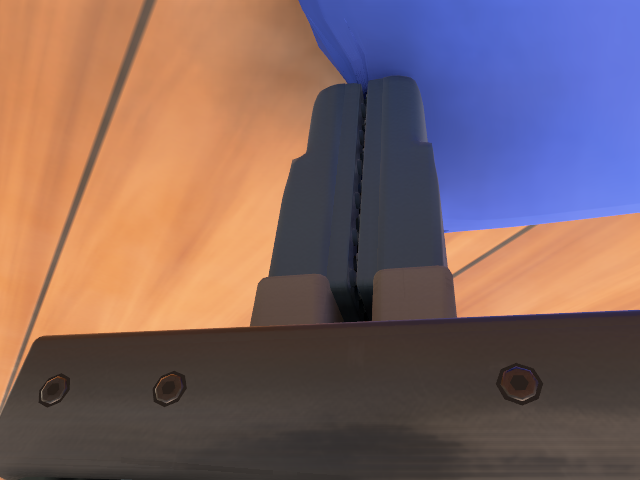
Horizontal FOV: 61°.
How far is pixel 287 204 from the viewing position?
0.314ft

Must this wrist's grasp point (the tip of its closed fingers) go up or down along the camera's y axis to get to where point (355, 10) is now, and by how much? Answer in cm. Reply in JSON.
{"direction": "up", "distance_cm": 1.9}

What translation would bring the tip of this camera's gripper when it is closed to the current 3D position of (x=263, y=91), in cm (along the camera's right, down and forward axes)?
(-3.0, -1.8, 2.0)

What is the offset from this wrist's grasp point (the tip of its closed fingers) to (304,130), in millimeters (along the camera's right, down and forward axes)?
(-19, -10, 30)

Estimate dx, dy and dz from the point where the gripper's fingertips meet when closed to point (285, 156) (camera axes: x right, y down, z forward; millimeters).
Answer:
(-25, -3, 40)

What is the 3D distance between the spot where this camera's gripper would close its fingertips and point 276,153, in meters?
0.048

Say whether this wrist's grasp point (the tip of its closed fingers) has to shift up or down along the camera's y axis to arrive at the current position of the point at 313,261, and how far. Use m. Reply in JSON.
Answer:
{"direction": "down", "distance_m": 0.026}

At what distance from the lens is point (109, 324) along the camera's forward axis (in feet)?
0.880

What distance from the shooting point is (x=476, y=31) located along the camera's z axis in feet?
0.324

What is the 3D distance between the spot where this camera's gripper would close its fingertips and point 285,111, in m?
0.037

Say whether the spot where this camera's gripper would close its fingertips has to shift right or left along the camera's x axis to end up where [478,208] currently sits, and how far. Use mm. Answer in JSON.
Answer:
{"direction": "right", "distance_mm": 27}

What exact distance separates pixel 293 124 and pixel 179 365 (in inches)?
3.92

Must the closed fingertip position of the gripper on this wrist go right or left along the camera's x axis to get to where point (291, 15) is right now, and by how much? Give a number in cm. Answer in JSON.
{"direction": "left", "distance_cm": 2.1}

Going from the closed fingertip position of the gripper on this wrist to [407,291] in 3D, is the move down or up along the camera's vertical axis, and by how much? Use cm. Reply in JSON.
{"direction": "down", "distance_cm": 3.0}

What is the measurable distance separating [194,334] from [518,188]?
0.090 meters

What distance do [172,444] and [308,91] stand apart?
0.106m

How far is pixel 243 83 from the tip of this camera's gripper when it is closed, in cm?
4.4

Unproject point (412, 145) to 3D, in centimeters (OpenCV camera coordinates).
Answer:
(1.7, -1.7, 9.8)

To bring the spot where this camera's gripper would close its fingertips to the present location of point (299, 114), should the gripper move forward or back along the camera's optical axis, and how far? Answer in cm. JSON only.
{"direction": "forward", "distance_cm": 2.6}

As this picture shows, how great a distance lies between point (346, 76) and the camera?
114mm
